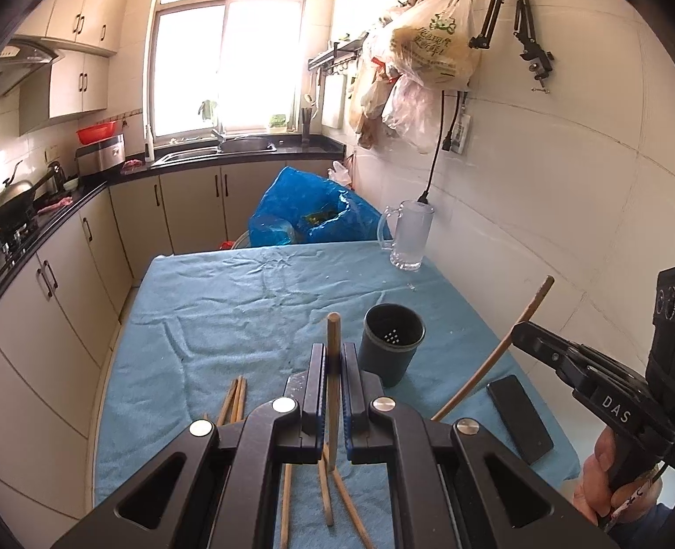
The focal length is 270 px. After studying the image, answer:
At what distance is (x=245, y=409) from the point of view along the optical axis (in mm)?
309

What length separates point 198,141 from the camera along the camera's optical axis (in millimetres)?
1570

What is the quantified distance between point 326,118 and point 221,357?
1680mm

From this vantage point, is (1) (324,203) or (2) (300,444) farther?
(1) (324,203)

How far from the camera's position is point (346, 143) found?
4.705 ft

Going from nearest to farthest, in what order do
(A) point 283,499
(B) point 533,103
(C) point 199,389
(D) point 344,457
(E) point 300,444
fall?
(E) point 300,444
(A) point 283,499
(D) point 344,457
(C) point 199,389
(B) point 533,103

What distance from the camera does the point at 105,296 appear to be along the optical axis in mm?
1061

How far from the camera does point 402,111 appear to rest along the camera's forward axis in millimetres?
681

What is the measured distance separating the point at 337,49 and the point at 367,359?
4.756 ft

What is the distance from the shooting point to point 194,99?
148.5cm

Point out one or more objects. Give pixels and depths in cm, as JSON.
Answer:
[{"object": "dark holder cup", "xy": [391, 350], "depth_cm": 31.0}, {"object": "blue table cloth", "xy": [231, 304], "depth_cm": 47.4}, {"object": "black phone", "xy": [519, 418], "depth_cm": 30.2}]

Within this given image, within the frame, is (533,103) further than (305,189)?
No

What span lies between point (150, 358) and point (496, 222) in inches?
30.35

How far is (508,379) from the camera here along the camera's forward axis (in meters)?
0.368

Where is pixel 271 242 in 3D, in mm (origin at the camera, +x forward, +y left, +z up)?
(830, 209, 102)

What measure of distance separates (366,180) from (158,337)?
112.1 centimetres

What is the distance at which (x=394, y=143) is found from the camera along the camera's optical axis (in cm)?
95.3

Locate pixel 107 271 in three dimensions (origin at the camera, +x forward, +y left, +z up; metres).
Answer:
(1.105, 1.287, 0.028)
